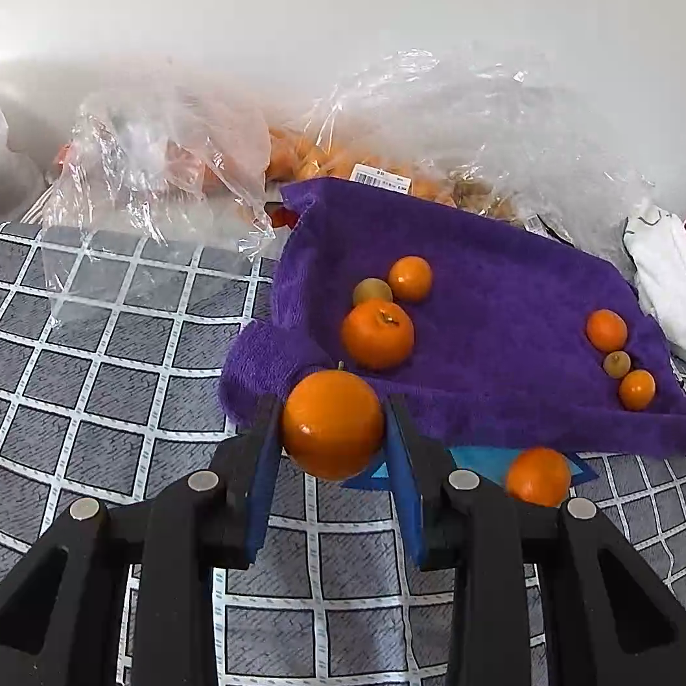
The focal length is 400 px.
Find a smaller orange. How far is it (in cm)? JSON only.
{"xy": [410, 279], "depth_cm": 27.1}
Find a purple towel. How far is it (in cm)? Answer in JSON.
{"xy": [494, 308], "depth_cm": 30.6}
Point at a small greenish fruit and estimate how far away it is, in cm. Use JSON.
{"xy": [372, 292], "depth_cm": 25.3}
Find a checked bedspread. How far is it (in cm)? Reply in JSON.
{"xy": [79, 373], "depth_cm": 19.0}
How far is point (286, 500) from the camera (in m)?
0.170
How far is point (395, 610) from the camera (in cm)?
13.9
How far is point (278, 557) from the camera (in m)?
0.149
